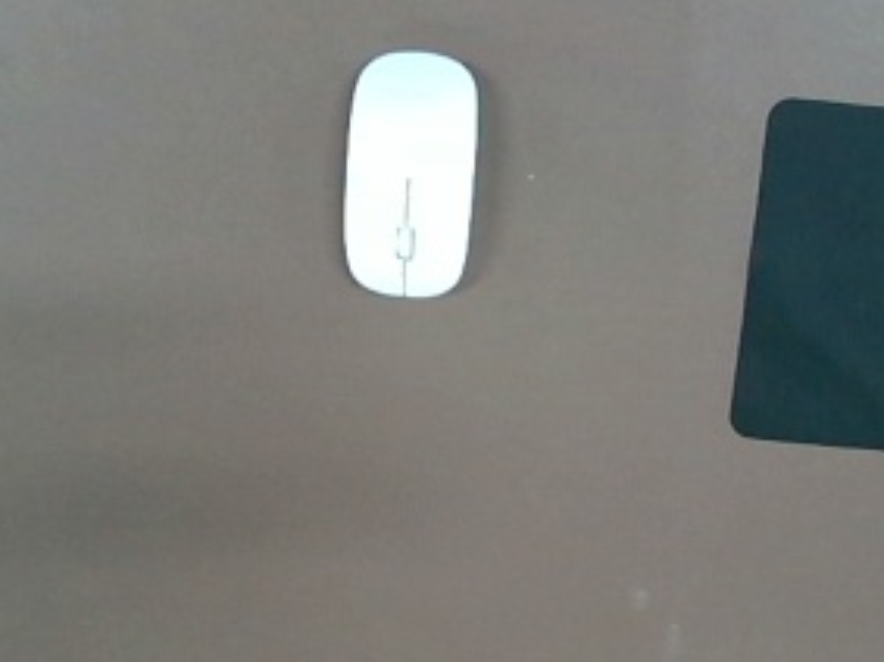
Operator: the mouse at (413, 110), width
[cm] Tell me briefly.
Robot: From the image, the width of the mouse at (413, 110) is estimated at 5.7 cm.
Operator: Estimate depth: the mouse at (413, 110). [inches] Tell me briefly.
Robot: Measured from the camera, the mouse at (413, 110) is 21.7 in away.
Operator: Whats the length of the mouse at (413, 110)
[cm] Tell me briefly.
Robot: Tip to tip, the mouse at (413, 110) measures about 11.3 cm.
